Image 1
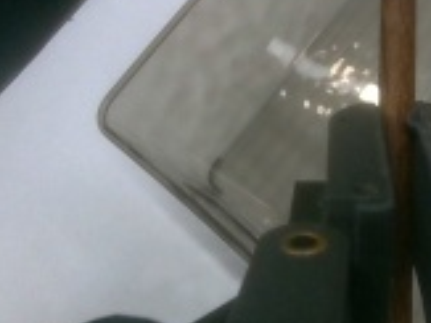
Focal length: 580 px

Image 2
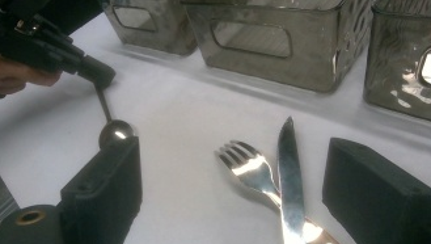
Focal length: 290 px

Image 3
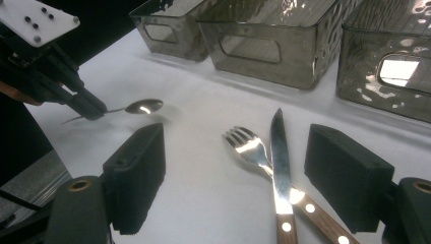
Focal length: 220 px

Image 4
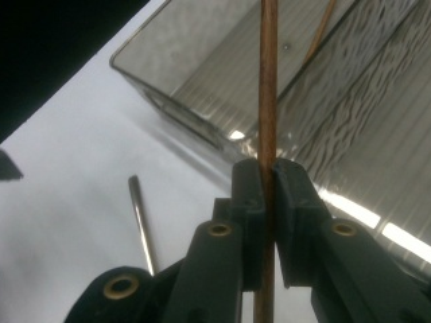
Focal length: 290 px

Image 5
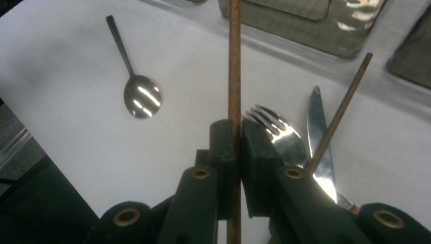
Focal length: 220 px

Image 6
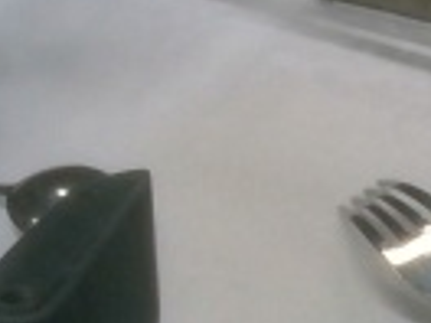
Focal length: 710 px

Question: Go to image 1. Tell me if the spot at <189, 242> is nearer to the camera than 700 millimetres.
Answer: Yes

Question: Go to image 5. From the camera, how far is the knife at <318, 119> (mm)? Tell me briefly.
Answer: I'd estimate 169 millimetres.

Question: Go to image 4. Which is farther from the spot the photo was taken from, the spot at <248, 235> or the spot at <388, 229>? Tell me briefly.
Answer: The spot at <388, 229> sits farther back.

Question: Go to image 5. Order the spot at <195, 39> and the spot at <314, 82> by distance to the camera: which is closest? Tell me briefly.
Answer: That's the spot at <314, 82>.

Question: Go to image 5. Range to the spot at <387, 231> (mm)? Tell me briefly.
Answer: 49 millimetres from the camera.

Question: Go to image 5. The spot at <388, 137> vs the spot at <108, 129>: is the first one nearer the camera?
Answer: Yes

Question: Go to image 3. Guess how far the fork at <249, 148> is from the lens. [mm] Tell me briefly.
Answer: Looks like 205 millimetres.

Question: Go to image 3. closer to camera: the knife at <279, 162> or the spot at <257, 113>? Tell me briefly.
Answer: The knife at <279, 162> sits closer.

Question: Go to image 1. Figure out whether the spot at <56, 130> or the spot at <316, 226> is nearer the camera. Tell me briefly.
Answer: The spot at <316, 226>, I think.

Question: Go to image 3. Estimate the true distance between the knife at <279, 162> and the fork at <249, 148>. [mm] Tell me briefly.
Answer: About 31 millimetres.

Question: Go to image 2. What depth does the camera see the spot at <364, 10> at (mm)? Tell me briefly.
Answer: Around 235 millimetres.

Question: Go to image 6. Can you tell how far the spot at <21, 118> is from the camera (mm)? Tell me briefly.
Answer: It's 356 millimetres away.

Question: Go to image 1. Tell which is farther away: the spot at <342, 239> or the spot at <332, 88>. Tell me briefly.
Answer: The spot at <332, 88> is farther.

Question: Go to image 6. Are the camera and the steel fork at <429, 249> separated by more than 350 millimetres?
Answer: No

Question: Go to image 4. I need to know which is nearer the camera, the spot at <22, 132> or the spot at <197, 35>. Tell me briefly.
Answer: the spot at <197, 35>

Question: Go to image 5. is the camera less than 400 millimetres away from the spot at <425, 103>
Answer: Yes

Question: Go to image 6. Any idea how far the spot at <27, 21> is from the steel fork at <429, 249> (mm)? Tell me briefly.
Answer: Close to 299 millimetres.

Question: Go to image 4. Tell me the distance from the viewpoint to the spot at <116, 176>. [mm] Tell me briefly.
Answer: Roughly 294 millimetres from the viewpoint.

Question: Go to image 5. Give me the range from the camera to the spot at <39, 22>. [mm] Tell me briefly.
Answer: It's 334 millimetres away.

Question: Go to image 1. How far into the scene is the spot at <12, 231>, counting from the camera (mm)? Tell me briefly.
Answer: I'd say 337 millimetres.

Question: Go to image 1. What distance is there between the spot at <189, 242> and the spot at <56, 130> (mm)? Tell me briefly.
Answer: Straight line: 116 millimetres.

